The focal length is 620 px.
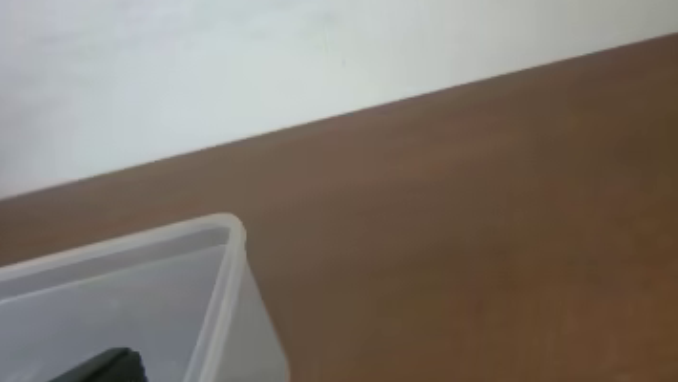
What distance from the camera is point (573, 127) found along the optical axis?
0.483 meters

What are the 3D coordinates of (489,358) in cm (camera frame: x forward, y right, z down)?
(31.8, 7.9, 8.6)

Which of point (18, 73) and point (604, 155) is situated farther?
point (18, 73)

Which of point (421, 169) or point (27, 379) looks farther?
point (421, 169)

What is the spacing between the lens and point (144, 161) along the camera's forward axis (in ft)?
2.285

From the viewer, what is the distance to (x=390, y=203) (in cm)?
47.2

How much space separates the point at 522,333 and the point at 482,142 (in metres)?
0.220

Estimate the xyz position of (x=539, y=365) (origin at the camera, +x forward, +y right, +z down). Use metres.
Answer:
(0.301, 0.100, 0.087)

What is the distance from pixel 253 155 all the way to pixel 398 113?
0.148m

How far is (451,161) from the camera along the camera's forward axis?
0.497m

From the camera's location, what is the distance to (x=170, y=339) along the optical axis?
322mm

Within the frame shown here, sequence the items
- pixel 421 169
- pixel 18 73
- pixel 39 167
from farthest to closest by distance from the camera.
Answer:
pixel 39 167, pixel 18 73, pixel 421 169

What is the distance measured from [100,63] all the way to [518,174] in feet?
1.391

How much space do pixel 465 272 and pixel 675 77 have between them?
285mm

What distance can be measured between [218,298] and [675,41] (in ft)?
1.696

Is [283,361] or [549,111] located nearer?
[283,361]

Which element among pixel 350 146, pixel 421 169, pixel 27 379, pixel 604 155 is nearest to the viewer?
pixel 27 379

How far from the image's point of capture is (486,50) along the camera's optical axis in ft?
1.965

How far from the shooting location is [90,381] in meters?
0.089

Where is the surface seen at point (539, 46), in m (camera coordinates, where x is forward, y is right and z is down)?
(0.592, 0.201, -0.144)

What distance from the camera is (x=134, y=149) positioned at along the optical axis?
688mm

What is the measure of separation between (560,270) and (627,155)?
0.131 m

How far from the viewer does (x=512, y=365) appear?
0.307 metres
